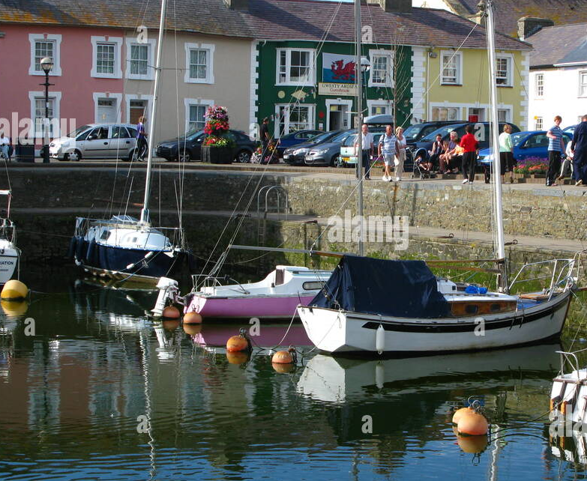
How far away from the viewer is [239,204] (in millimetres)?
34148

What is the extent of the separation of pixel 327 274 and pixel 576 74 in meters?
31.8

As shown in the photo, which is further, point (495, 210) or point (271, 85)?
point (271, 85)

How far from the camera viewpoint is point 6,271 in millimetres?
28560

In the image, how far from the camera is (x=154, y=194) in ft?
116

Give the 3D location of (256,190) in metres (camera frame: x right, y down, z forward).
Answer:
(-1.07, -1.46, 33.62)

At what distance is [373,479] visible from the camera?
45.8ft

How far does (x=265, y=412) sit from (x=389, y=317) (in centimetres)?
403

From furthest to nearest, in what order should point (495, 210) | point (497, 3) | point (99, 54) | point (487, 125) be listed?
point (497, 3)
point (99, 54)
point (487, 125)
point (495, 210)

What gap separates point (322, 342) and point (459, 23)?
33.3m

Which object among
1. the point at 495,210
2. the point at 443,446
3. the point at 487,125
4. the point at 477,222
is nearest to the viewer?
the point at 443,446

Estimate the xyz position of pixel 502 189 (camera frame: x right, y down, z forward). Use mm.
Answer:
(5054, -1245, 27324)

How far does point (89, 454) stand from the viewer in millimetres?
14999

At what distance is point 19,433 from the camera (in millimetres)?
16048

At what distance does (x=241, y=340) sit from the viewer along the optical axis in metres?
21.9

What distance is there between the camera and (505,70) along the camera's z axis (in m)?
51.1

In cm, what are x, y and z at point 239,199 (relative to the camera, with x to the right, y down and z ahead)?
(-161, -122, 3437)

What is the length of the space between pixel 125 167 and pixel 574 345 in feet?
60.0

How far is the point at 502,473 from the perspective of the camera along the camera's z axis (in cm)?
1406

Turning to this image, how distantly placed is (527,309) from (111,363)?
7.80m

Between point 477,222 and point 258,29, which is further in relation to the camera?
point 258,29

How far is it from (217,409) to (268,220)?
1501cm

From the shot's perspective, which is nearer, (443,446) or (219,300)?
(443,446)
